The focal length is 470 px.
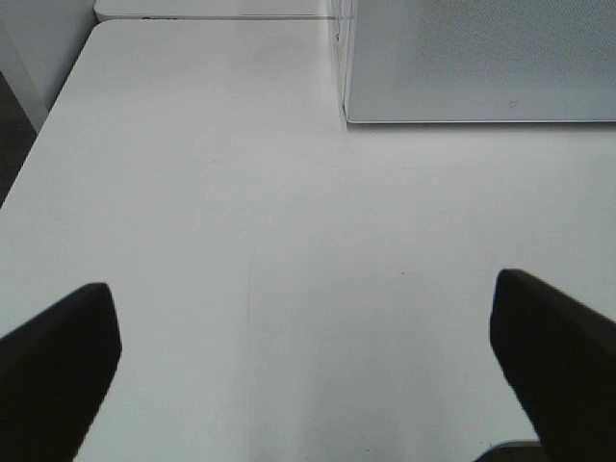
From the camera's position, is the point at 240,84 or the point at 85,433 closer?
the point at 85,433

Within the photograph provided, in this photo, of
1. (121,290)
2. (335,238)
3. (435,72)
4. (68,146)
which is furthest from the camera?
(68,146)

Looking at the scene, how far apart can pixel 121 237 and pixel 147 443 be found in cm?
19.0

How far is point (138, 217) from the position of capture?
0.465 metres

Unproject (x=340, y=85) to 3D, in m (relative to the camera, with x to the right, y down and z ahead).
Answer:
(0.041, -0.149, 0.568)

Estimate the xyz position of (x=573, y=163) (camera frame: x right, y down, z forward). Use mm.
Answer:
(283, -50, 508)

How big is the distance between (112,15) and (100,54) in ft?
0.305

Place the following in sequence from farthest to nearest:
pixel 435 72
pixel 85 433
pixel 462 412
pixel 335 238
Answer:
pixel 435 72 > pixel 335 238 > pixel 462 412 > pixel 85 433

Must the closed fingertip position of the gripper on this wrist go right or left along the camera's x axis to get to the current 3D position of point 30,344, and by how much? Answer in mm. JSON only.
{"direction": "left", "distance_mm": 51}

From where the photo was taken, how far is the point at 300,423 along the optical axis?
1.125ft

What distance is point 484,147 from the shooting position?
524 millimetres

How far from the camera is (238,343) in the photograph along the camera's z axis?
382 millimetres

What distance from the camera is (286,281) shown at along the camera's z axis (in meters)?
0.418

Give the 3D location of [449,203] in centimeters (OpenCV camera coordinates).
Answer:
(14.2, -0.6, 47.4)

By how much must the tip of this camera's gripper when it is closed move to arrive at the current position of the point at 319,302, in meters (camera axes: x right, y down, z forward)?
(0.011, 0.047, 0.284)

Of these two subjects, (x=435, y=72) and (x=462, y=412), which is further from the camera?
(x=435, y=72)

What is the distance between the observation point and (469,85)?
0.498 m

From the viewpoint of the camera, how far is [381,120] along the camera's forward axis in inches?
20.93

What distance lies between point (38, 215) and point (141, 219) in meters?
0.102

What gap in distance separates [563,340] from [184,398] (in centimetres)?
31.7

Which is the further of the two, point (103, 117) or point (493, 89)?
point (103, 117)

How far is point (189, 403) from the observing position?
0.352 metres

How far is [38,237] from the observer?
45.0 centimetres

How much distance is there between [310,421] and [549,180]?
1.119ft

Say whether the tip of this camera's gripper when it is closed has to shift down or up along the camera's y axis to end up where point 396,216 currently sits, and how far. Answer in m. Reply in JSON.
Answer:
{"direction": "up", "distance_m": 0.026}

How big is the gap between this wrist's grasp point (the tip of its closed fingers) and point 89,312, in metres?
0.051

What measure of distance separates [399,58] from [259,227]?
21.5 centimetres
